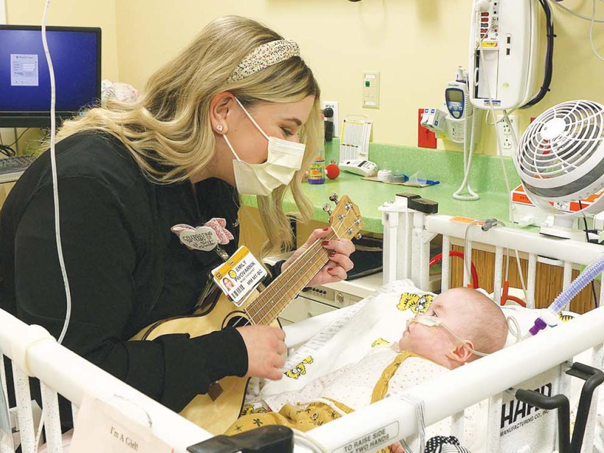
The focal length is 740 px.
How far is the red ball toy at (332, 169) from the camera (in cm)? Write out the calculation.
Edge pixels: (332, 161), (332, 180)
Real size ≈ 6.8 cm
Apparent size = 180 - 161 = 19 px
Distance = focal length · real size / apparent size = 740 · 6.8 / 19 = 264.8 cm
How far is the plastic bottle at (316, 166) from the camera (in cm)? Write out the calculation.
Edge pixels: (321, 149), (321, 184)
Real size ≈ 12.6 cm
Apparent size = 184 - 149 = 35 px
Distance = focal length · real size / apparent size = 740 · 12.6 / 35 = 266.4 cm
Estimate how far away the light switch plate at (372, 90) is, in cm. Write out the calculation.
Edge pixels: (370, 72), (370, 108)
Real size ≈ 13.9 cm
Apparent size = 108 - 72 = 36 px
Distance = focal length · real size / apparent size = 740 · 13.9 / 36 = 285.7 cm
